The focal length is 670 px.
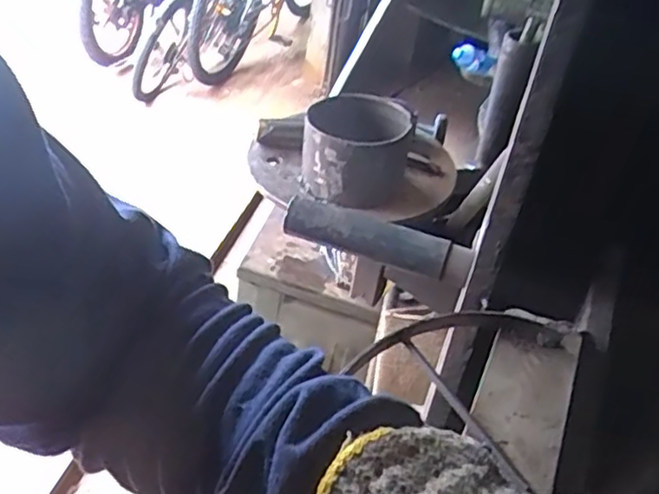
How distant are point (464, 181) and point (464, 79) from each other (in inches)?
71.92

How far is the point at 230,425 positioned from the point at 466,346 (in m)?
0.310

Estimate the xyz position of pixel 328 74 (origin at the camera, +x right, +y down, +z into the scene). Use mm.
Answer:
(-6, -732, 2845)

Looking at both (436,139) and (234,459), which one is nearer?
(234,459)

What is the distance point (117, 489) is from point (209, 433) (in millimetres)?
1178

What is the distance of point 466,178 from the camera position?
32.84 inches

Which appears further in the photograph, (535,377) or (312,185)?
(312,185)

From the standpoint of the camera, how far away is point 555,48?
0.406 m

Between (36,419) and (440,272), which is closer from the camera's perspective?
(36,419)

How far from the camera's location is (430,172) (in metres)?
0.787

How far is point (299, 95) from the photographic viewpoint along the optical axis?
286.6 cm

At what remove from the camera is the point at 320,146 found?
68.2 cm

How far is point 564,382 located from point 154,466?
23.6 centimetres

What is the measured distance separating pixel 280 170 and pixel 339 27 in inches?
82.71

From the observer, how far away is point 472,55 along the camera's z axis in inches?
92.76

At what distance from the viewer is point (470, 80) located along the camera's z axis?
7.956ft

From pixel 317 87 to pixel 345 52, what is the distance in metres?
0.193

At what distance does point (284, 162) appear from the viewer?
30.60 inches

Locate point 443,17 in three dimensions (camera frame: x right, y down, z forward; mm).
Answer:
(451, -907, 2657)

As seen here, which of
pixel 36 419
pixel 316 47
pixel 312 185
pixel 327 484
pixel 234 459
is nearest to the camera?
pixel 327 484

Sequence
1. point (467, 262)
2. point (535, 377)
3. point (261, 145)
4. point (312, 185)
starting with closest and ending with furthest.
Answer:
point (535, 377)
point (467, 262)
point (312, 185)
point (261, 145)

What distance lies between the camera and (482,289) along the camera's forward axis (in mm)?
495

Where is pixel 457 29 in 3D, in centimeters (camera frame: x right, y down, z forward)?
(49.0, -83.3, 257.9)
